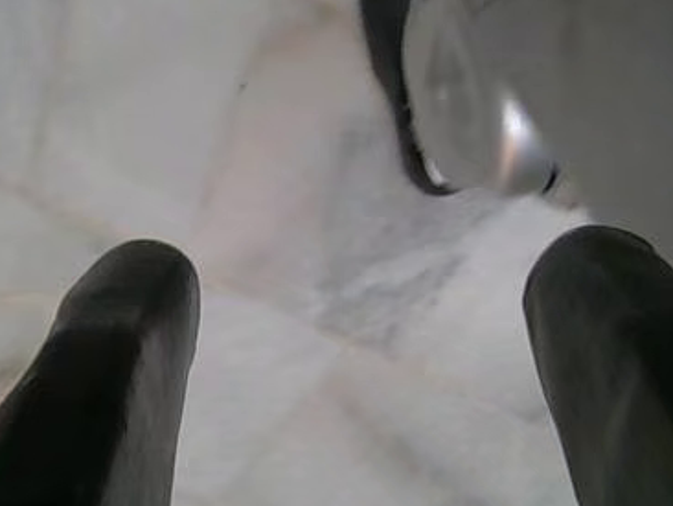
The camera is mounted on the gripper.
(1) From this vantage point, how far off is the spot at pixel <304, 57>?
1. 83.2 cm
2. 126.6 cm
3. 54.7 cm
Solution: 3. 54.7 cm
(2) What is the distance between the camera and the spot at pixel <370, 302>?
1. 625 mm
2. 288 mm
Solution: 1. 625 mm
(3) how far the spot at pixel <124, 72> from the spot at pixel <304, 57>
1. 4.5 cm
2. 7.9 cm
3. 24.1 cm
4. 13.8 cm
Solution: 4. 13.8 cm
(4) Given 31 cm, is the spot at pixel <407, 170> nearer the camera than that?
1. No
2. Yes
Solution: 1. No
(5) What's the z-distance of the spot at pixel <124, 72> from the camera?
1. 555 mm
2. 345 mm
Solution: 1. 555 mm
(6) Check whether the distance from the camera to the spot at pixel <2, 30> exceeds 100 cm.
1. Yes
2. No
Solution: 2. No
